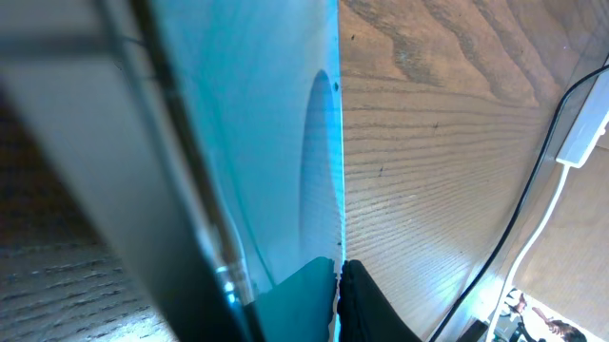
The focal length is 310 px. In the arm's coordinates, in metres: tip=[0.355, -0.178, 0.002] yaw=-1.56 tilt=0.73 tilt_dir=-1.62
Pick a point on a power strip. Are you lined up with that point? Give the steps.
Power strip: pixel (589, 114)
Going straight down, the gripper lands at: (290, 268)
Gap right in the image ≈ 0.441 m
Gap up in the image ≈ -0.034 m (measured in the arm's xy plane; from this camera angle, the point appears above the landing spot)
Image right, in the arm's axes = (cos(yaw), sin(yaw)) = (cos(-1.56), sin(-1.56)) = (0.011, -1.000)
Image up, in the arm's axes = (-sin(yaw), cos(yaw)) = (1.000, 0.011)
Move = gap right × image right + gap up × image up = 0.441 × (0.011, -1.000) + (-0.034) × (1.000, 0.011) = (-0.029, -0.441) m
Goal = tip + move = (0.355, -0.178) + (-0.029, -0.441) = (0.326, -0.619) m
Length of the move = √((-0.029)² + (-0.441)²) = 0.442 m
Lined up (within 0.02 m)? 0.442 ≥ 0.02, so no
